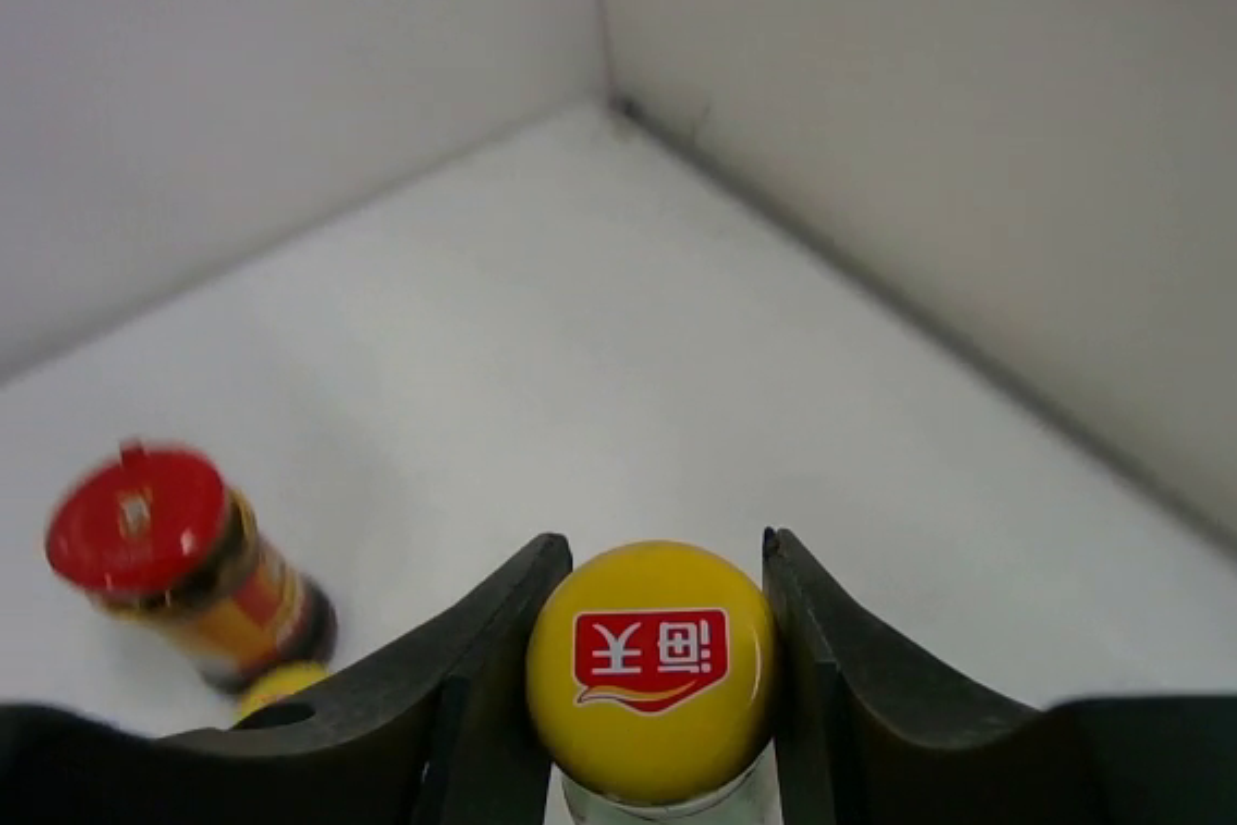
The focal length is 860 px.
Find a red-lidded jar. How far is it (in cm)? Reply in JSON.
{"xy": [151, 536], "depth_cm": 32.1}
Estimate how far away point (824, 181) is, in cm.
57.7
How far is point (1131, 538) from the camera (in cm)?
45.9
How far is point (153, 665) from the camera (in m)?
0.432
